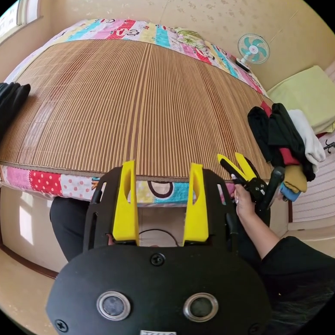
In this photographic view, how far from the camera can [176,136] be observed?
38.4 cm

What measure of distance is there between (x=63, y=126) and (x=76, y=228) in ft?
0.958

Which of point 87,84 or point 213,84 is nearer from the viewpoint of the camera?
point 87,84

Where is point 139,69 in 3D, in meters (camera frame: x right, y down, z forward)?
(-0.124, -0.444, 0.438)

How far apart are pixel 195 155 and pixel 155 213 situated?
27.52 inches

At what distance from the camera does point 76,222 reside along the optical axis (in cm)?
24.6

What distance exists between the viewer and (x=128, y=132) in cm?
33.2

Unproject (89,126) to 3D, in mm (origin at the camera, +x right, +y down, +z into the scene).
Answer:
(-225, -119, 297)

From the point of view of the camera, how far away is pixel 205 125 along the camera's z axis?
17.89 inches

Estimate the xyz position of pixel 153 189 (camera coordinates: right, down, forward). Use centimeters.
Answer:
(-3.6, 5.6, 31.2)

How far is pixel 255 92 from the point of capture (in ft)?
2.753

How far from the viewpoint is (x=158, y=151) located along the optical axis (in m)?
0.345

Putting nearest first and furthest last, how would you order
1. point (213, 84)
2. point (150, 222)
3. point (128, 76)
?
point (128, 76) < point (213, 84) < point (150, 222)

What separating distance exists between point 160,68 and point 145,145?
46.3 centimetres

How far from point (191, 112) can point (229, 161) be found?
0.236m

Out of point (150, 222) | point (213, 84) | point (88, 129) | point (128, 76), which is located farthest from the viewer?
point (150, 222)

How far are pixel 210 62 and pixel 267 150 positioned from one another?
2.662 ft

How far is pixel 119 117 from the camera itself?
336 mm

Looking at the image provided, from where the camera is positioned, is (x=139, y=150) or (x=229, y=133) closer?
(x=139, y=150)

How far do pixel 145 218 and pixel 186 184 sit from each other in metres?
0.689

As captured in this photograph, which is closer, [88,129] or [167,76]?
[88,129]

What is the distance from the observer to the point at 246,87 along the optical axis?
2.650ft

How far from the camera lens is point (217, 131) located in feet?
1.542
